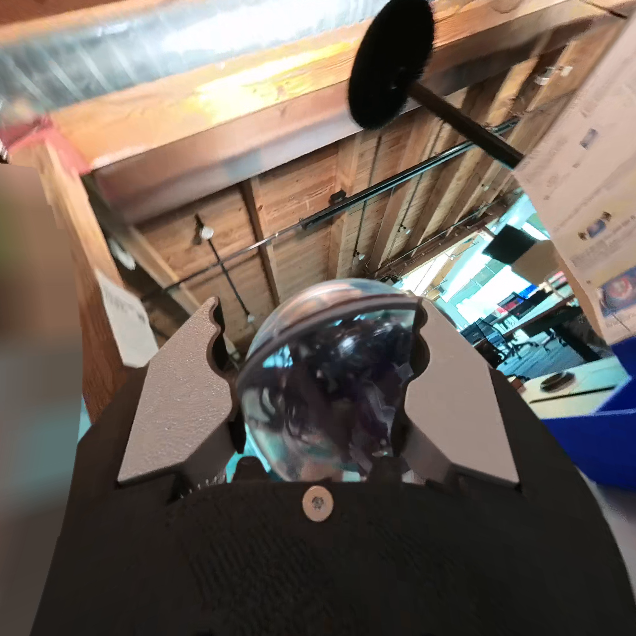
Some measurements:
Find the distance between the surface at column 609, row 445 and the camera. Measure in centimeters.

The depth is 30.1 cm.

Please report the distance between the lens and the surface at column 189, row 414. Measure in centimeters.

Its depth is about 7.0 cm.

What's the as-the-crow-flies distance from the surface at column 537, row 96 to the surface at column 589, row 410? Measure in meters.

5.964 m or so.

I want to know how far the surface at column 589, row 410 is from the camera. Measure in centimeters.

51.8 cm, roughly.

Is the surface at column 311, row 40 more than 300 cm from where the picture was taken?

No

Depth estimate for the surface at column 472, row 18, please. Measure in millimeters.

The surface at column 472, row 18 sits about 2184 mm away.

